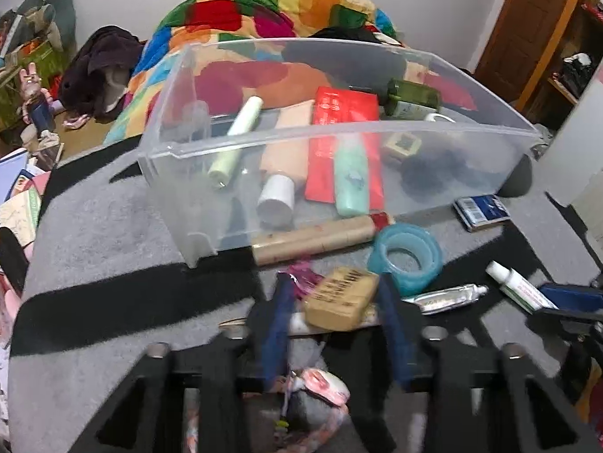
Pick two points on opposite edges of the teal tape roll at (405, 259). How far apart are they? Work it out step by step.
Real size: about 3.9 cm
Edges: (377, 235), (435, 278)
Size in pixels = sqrt((435 - 377)^2 + (278 - 235)^2) = 72 px
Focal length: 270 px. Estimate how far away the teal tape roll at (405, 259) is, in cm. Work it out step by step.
Distance = focal length * real size / size in pixels = 270 * 3.9 / 72 = 14.6 cm
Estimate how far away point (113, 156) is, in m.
0.175
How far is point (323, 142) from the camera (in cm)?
10.7
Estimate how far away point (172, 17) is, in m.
0.489
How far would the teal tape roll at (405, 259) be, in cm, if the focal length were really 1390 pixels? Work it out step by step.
Distance = focal length * real size / size in pixels = 1390 * 3.9 / 72 = 75.3 cm
